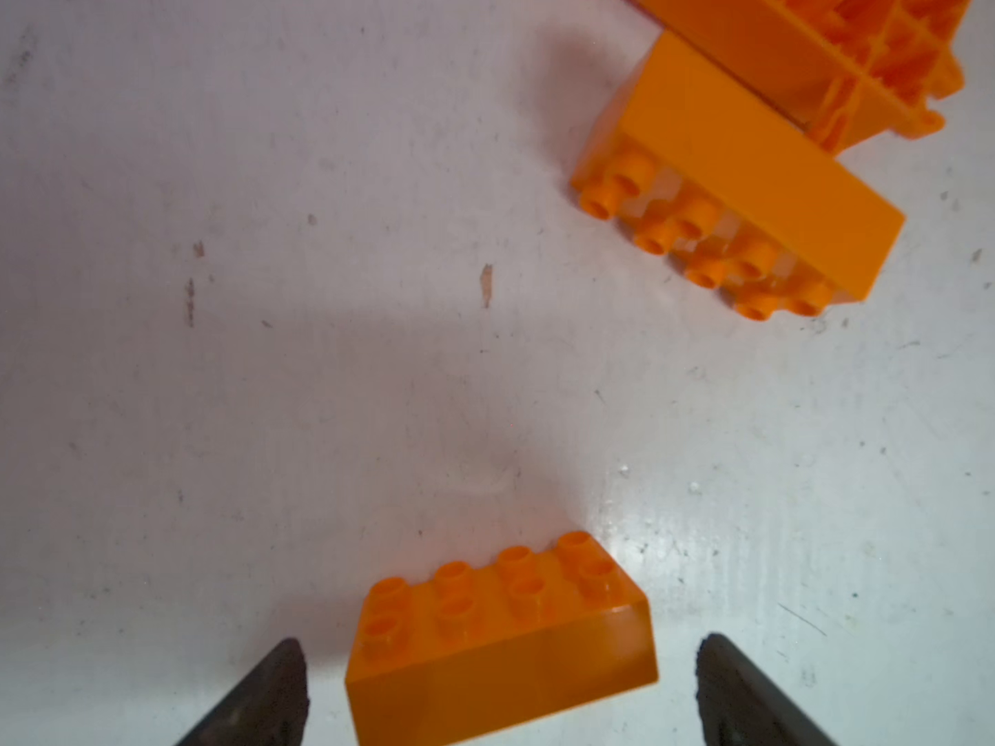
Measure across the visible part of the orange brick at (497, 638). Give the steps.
Actual size ≈ 6.3 cm
Edge pixels: (345, 684), (644, 594)
Size in the image = √((644 − 345)² + (684 − 594)²) = 312 px
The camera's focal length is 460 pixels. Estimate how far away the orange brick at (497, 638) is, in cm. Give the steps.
Depth = focal length × actual size / size in the image = 460 × 6.3 / 312 = 9.3 cm
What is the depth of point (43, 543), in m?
0.107
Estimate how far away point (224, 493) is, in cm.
11.2
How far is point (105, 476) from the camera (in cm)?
10.8
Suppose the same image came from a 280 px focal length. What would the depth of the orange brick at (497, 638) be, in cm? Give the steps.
Depth = focal length × actual size / size in the image = 280 × 6.3 / 312 = 5.7 cm
